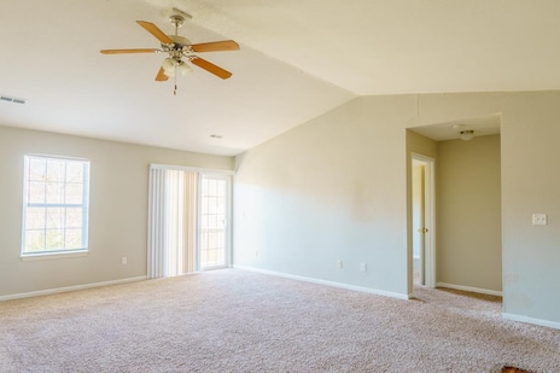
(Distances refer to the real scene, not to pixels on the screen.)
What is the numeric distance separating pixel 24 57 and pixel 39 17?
0.72 metres

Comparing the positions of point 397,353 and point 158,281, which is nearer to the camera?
point 397,353

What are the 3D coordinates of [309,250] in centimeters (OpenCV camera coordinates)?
(50, 111, 614)

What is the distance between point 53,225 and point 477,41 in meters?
5.82

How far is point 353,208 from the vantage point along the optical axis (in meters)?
5.65

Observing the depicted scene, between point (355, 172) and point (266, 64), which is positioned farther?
point (355, 172)

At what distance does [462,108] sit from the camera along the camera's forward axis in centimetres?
471

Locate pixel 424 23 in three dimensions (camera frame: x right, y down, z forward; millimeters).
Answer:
(1107, -1257, 2815)

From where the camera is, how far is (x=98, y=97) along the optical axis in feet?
14.2

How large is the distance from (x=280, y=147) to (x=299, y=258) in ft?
6.85

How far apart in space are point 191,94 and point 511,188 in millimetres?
4104

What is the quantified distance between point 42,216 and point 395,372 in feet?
16.8

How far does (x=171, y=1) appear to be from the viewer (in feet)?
9.40

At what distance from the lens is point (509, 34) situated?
9.30ft

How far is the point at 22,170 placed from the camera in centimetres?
490

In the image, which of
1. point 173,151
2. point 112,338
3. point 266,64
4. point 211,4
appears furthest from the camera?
point 173,151

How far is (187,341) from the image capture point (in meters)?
3.39

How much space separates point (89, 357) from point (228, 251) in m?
4.51

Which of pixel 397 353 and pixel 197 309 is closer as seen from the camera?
pixel 397 353

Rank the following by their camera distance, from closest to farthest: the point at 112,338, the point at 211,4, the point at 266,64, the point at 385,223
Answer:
the point at 211,4
the point at 112,338
the point at 266,64
the point at 385,223

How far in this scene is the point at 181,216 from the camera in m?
6.69

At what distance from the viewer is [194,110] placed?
515 centimetres

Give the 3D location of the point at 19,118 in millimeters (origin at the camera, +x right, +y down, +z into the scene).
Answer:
(-3502, -908, 4611)
